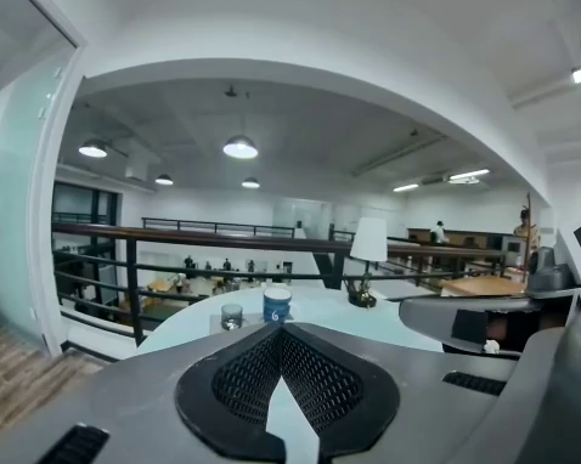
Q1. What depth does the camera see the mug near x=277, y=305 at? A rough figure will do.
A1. About 43 cm.

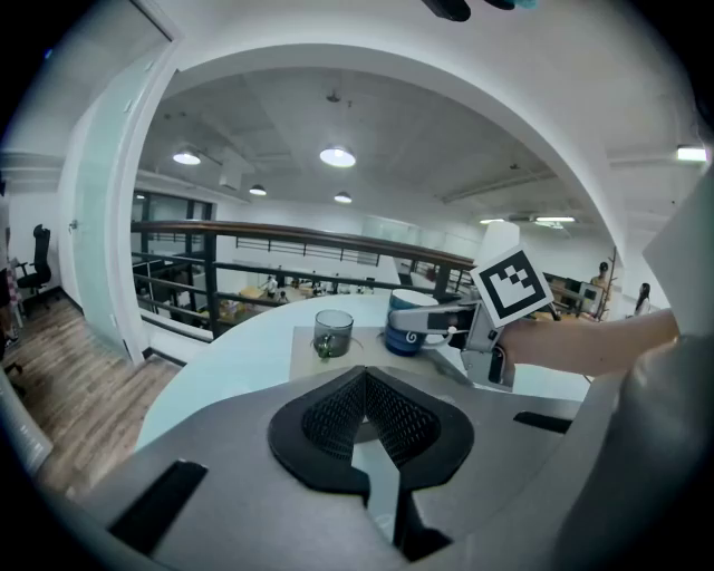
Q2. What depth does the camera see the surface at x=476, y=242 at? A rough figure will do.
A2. About 666 cm.

